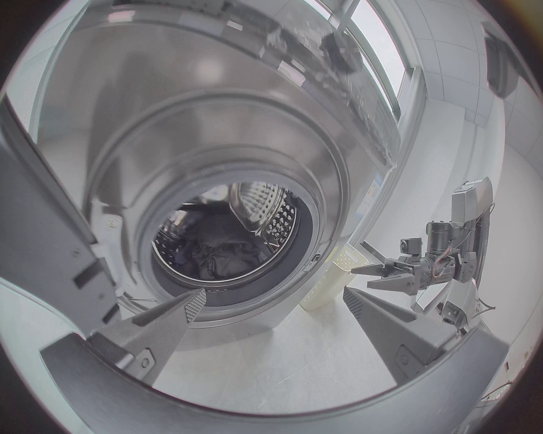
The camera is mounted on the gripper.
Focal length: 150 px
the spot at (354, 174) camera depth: 23 centimetres
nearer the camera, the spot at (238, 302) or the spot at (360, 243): the spot at (238, 302)
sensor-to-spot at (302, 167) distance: 18 centimetres
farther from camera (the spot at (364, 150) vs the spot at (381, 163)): the spot at (381, 163)
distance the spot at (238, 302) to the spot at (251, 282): 6 centimetres
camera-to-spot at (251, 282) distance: 36 centimetres
